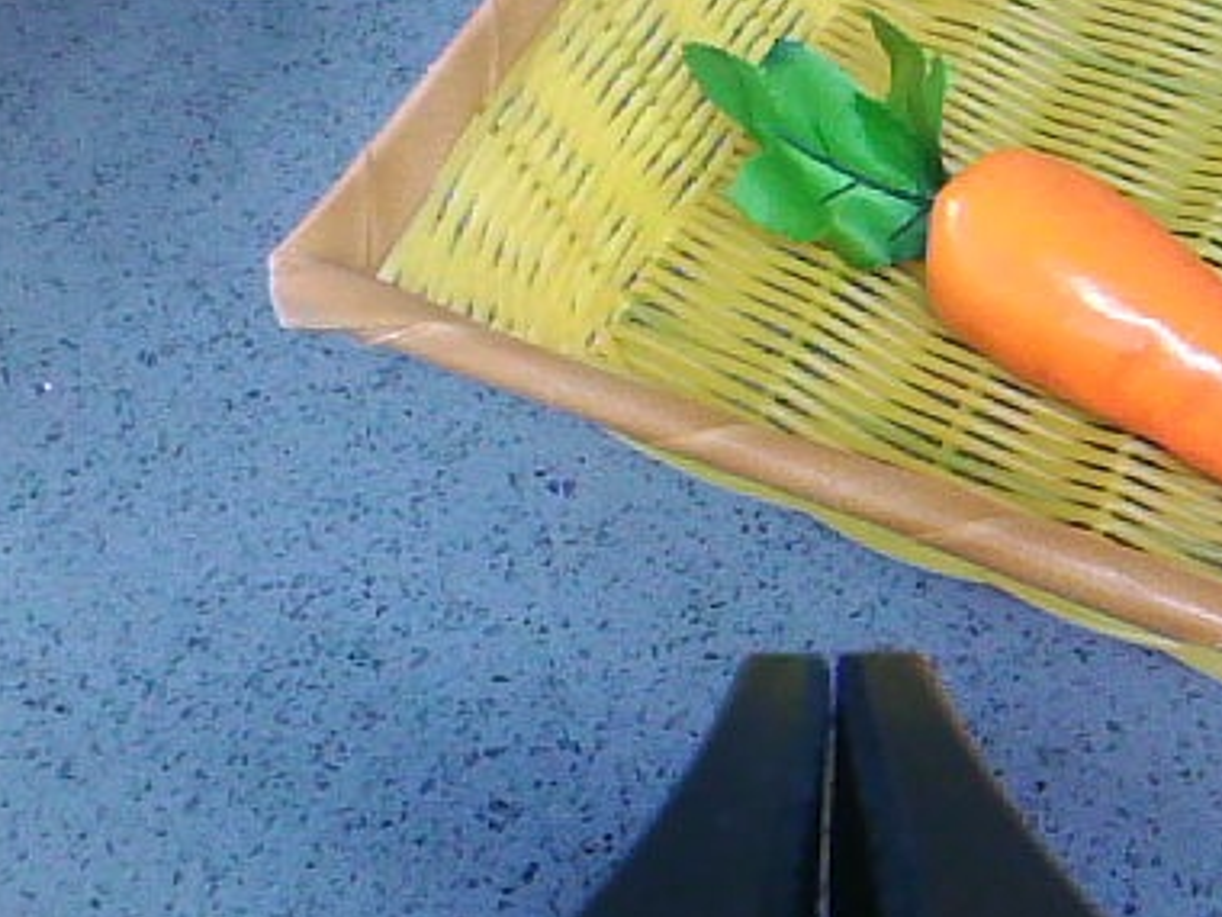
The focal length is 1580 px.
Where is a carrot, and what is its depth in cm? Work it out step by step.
Location: (1056, 275)
Edge pixels: (1081, 405), (1184, 250)
Apparent span = sqrt((1184 - 1081)^2 + (405 - 250)^2) = 186 px
Actual span: about 3.7 cm
Depth = focal length * actual span / apparent span = 1580 * 3.7 / 186 = 31.4 cm
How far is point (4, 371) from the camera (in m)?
0.35
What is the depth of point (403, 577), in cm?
31.8
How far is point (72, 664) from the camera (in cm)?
31.0
